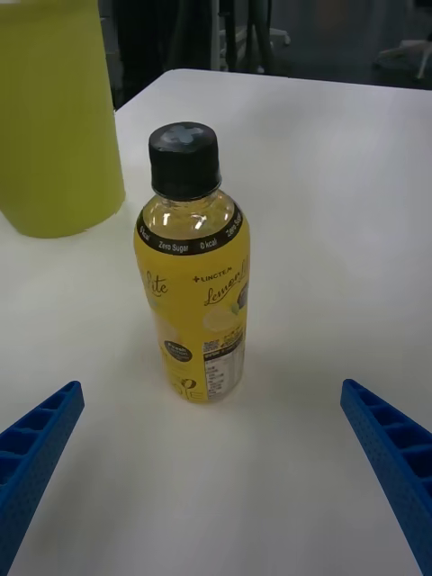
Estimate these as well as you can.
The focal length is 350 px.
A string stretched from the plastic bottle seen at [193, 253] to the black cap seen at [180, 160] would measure 4.2 cm.
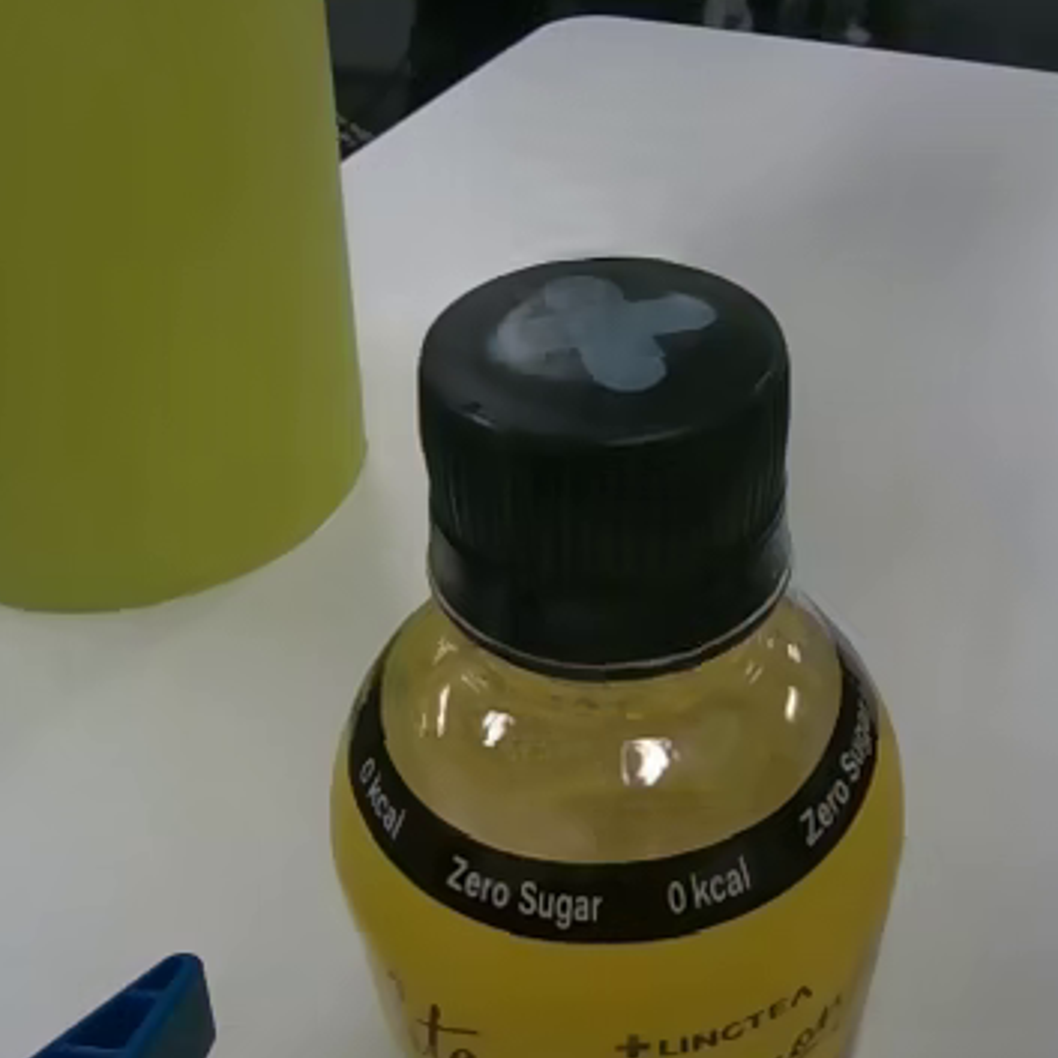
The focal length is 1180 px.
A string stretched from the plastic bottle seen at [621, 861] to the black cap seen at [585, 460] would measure 3.8 cm.
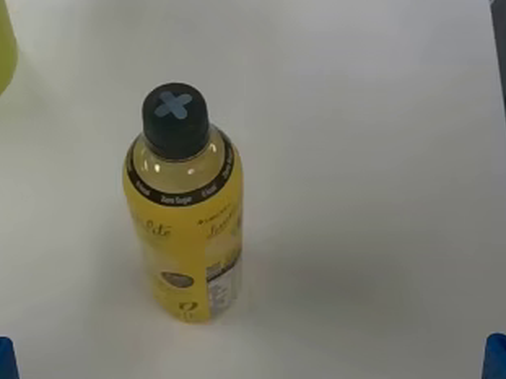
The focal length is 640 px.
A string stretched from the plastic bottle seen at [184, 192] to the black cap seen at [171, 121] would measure 4.1 cm.
